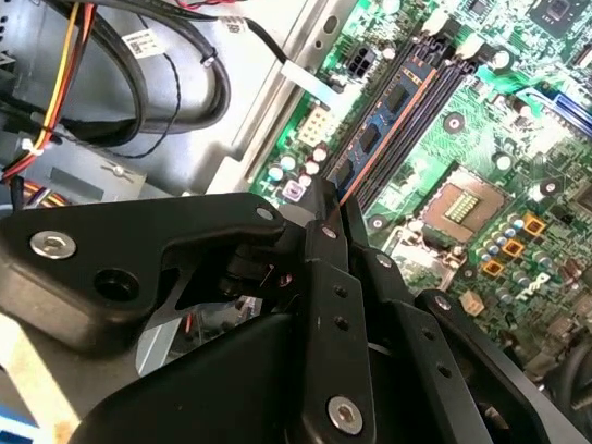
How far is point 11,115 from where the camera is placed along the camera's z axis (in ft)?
0.687

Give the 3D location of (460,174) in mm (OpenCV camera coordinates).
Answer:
(98, -28, 251)

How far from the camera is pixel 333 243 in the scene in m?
0.118

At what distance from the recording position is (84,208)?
0.080m

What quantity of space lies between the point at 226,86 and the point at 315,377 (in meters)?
0.204

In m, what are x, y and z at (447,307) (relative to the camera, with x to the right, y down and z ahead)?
(0.041, 0.023, 0.115)

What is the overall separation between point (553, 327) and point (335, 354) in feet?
0.963

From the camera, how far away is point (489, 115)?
234 mm

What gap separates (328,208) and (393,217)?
0.138 metres

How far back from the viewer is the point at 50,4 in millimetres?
189

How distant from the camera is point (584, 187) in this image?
0.251 m

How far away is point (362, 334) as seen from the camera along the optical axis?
0.266 ft

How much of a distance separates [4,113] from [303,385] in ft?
0.710

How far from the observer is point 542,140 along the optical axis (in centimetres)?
23.9

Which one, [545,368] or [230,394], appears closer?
[230,394]

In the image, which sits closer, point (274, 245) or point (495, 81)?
point (274, 245)

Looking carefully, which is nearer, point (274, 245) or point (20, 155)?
point (274, 245)

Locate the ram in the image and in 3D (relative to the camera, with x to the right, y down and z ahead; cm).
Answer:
[384, 133], at (3.3, -3.3, 16.0)
